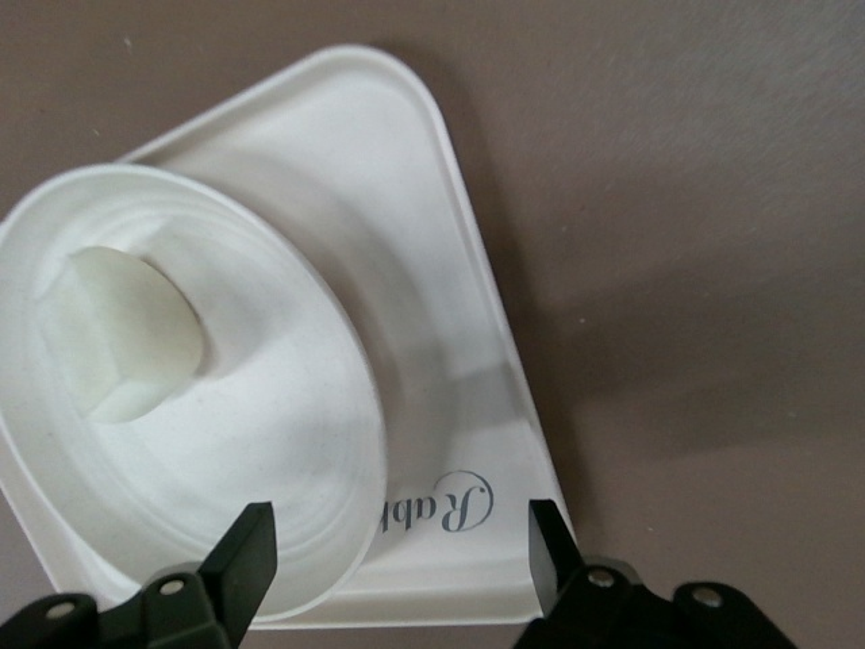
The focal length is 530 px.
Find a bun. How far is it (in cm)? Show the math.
Position in the image: (129, 331)
Edges: (81, 251), (157, 404)
Size in pixels = √((157 - 81)² + (404 - 251)²) = 171 px
Real size ≈ 6.7 cm
Depth = focal length · real size / size in pixels = 530 · 6.7 / 171 = 20.8 cm
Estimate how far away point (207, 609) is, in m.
0.100
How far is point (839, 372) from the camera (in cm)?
15.6
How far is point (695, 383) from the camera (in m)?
0.169
